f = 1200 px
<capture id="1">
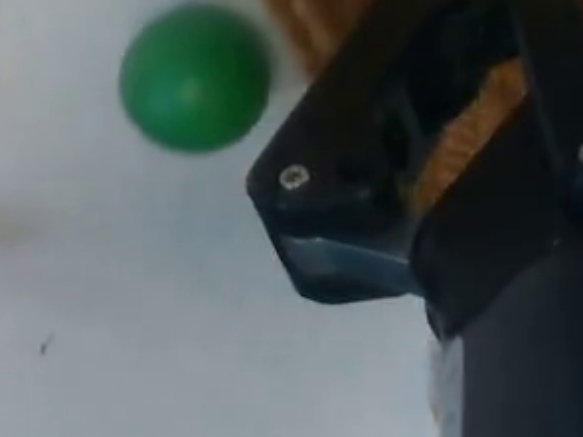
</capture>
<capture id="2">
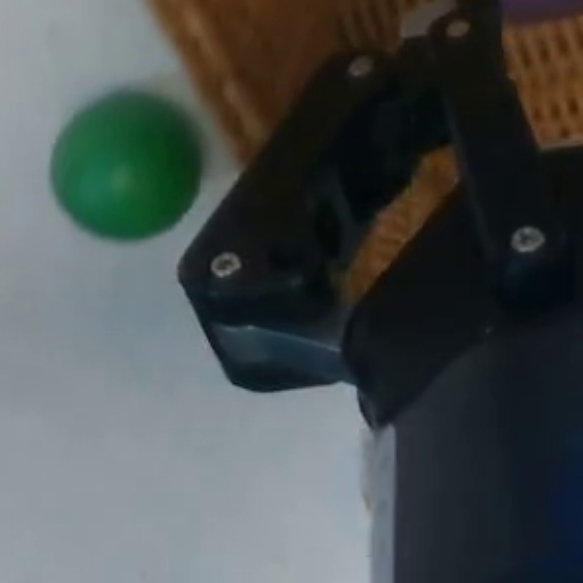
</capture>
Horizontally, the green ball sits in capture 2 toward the left.
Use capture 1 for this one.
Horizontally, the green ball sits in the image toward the left.
